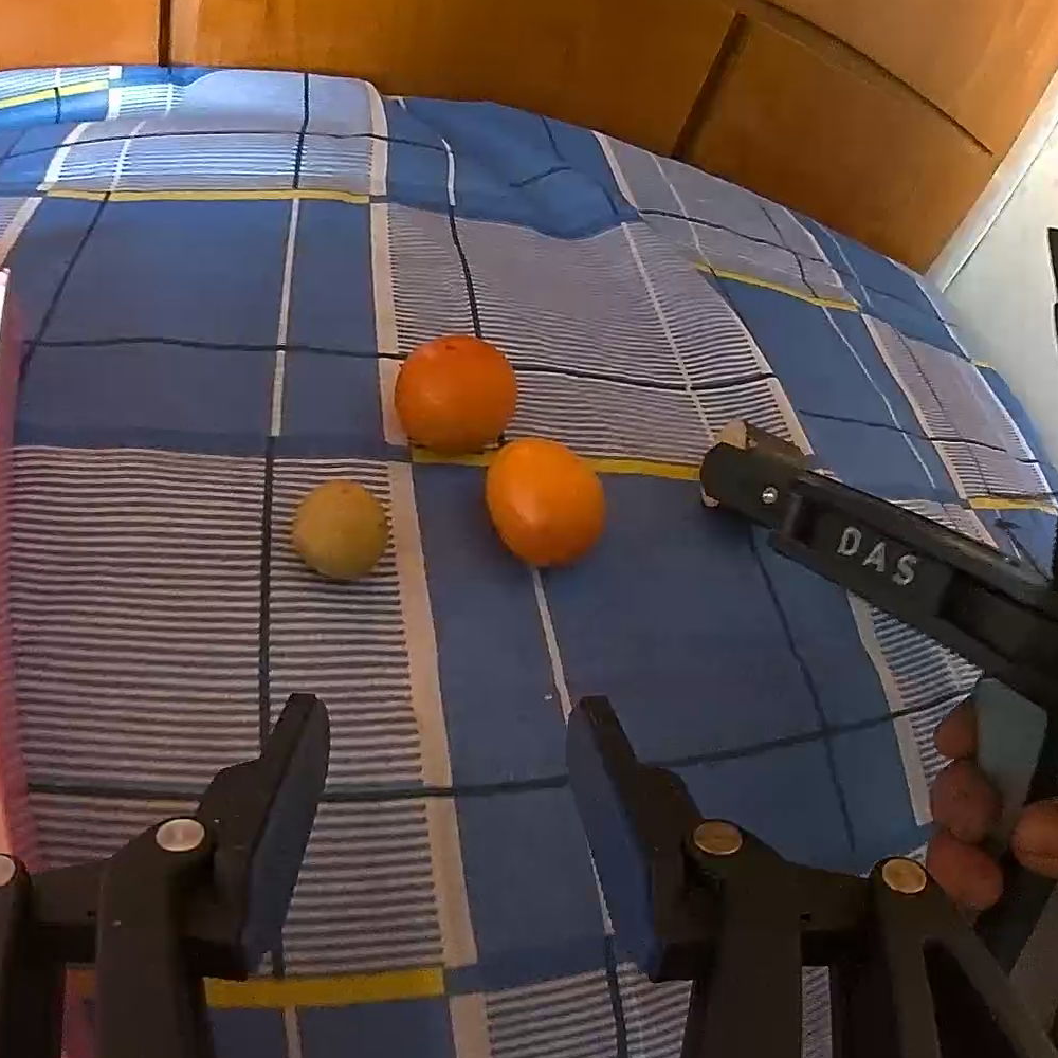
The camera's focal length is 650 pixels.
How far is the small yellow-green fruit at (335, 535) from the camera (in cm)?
17.6
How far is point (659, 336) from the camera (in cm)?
28.0
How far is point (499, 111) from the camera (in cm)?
35.5
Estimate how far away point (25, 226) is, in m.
0.228
